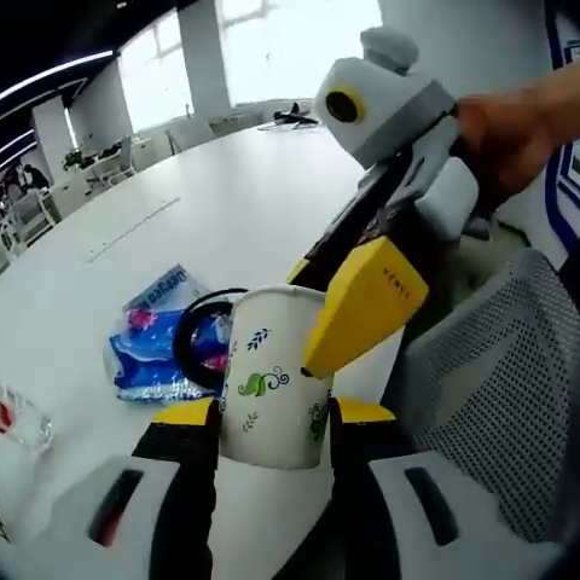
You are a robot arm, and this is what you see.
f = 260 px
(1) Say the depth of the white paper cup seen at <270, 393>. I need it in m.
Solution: The white paper cup seen at <270, 393> sits about 0.094 metres away.
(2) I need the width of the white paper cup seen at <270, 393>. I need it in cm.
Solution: Around 4.7 centimetres, I'd say.
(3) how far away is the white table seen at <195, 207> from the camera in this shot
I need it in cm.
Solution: The camera is 53.7 centimetres from the white table seen at <195, 207>.
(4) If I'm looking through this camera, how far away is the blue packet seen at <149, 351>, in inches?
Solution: 9.0 inches.
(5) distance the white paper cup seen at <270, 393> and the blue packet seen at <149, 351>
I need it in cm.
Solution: About 18.5 centimetres, straight-line.
